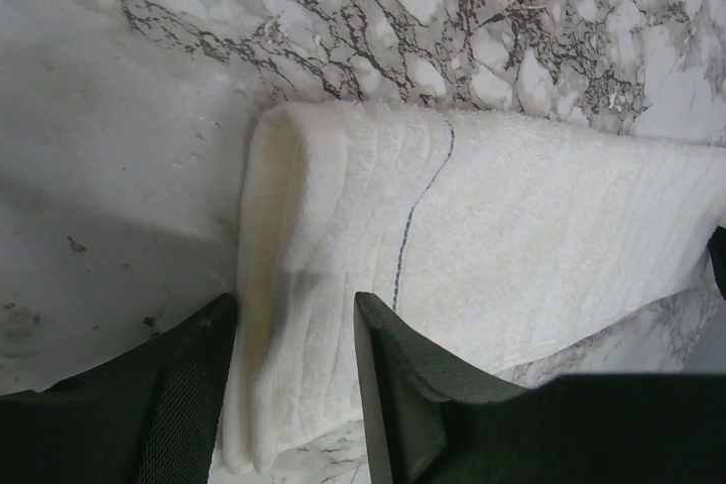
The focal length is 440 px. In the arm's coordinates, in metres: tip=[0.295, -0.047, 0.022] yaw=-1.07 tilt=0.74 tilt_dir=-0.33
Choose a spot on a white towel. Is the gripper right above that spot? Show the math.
White towel: pixel (519, 224)
Where the gripper would land: (291, 299)
Offset right in the picture ≈ 0.141 m
Offset up in the picture ≈ -0.003 m
Picture right, in the arm's axes = (cos(yaw), sin(yaw)) = (cos(-1.07), sin(-1.07)) = (0.480, -0.877)
Picture up, in the arm's axes = (-sin(yaw), cos(yaw)) = (0.877, 0.480)
Move = offset right × picture right + offset up × picture up = 0.141 × (0.480, -0.877) + (-0.003) × (0.877, 0.480) = (0.065, -0.125) m
Goal = tip + move = (0.295, -0.047) + (0.065, -0.125) = (0.360, -0.172) m
Distance to move = √(0.065² + (-0.125)²) = 0.141 m
Lined up (within 0.02 m)? 0.141 ≥ 0.02, so no
